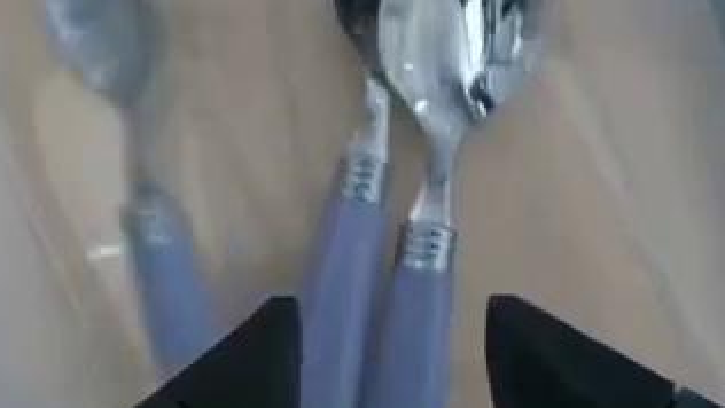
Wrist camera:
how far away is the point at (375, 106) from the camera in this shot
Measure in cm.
The distance from the camera to the point at (375, 106) is 16.3 cm.
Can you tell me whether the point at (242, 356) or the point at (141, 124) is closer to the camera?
In this photo, of the point at (242, 356) and the point at (141, 124), the one closer to the camera is the point at (242, 356).
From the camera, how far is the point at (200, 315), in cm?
The point at (200, 315) appears at a camera distance of 15.3 cm.
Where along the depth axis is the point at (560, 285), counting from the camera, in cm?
The camera sees the point at (560, 285) at a depth of 17.0 cm.
